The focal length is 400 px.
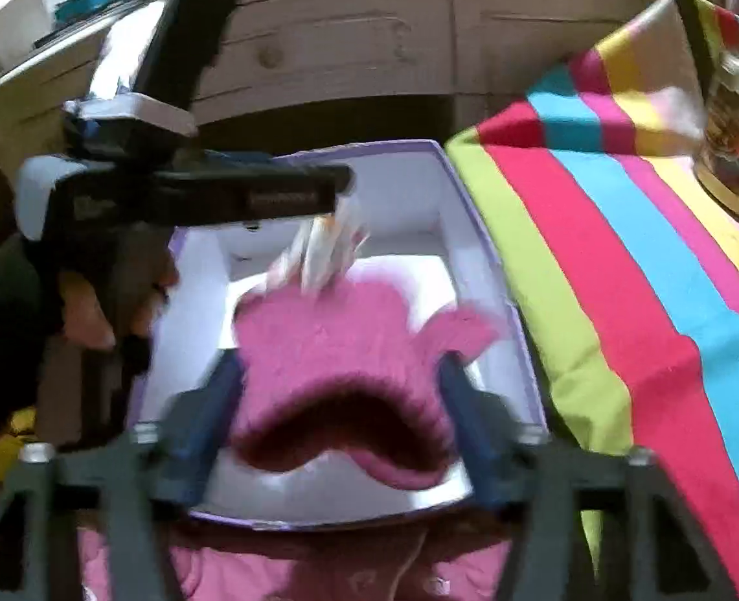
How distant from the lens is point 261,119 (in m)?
0.495

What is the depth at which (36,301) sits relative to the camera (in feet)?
0.321

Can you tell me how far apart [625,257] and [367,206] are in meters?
0.265

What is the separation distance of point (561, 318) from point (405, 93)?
0.364m

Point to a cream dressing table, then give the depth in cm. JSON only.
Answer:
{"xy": [400, 23], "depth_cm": 38.4}

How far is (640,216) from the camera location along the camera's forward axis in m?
0.258

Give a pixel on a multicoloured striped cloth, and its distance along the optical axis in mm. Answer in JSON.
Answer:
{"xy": [659, 301], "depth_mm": 209}

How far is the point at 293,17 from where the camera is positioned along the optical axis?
0.374 m

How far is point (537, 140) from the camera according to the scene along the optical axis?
335mm

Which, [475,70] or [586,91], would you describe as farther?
[475,70]

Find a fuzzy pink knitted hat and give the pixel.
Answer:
(335, 366)

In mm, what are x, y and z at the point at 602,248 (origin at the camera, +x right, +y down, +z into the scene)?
(161, -31, 241)

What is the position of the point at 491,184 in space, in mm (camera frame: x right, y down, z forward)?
(98, -90, 297)

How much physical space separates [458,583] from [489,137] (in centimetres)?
35.3

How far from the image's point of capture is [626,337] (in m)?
0.198

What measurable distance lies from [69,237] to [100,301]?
0.096 ft

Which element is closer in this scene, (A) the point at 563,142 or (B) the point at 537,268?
(B) the point at 537,268

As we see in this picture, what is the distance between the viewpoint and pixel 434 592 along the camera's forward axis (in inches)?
6.75

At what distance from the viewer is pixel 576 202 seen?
272mm

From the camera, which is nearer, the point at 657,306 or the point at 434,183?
the point at 657,306
